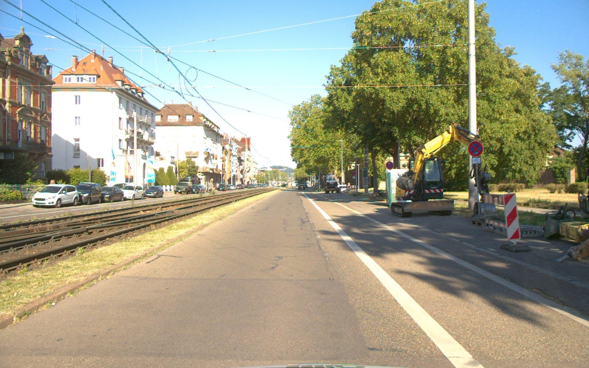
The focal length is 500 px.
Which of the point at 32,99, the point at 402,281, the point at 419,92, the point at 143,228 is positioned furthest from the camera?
the point at 32,99

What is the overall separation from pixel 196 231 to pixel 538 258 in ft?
31.3

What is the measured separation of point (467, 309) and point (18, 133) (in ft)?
178

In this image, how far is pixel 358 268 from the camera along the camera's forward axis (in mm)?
9109

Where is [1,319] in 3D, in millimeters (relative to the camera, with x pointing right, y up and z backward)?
(-3197, -1418, -5324)

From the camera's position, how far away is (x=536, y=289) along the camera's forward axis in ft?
25.8

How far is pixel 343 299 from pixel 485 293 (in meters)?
2.29

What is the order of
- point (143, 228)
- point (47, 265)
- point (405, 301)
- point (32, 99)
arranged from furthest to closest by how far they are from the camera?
point (32, 99)
point (143, 228)
point (47, 265)
point (405, 301)

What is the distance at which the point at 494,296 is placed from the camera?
287 inches

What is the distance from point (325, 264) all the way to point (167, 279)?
3.09m

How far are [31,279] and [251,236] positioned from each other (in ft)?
25.0

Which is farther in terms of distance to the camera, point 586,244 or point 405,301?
point 586,244

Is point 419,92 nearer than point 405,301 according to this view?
No

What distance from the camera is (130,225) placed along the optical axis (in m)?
17.6

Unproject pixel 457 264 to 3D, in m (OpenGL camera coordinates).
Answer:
(3.28, -1.65, -10.27)

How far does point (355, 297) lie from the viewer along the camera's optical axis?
22.4 ft

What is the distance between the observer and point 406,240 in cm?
1454

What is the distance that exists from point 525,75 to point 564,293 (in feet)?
169

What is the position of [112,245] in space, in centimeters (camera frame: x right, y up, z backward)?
(-433, -143, -1146)

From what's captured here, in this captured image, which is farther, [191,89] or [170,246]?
[191,89]

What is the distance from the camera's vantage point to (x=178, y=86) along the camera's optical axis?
2311 centimetres

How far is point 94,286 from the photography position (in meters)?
7.25

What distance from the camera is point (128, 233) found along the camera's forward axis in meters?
14.9
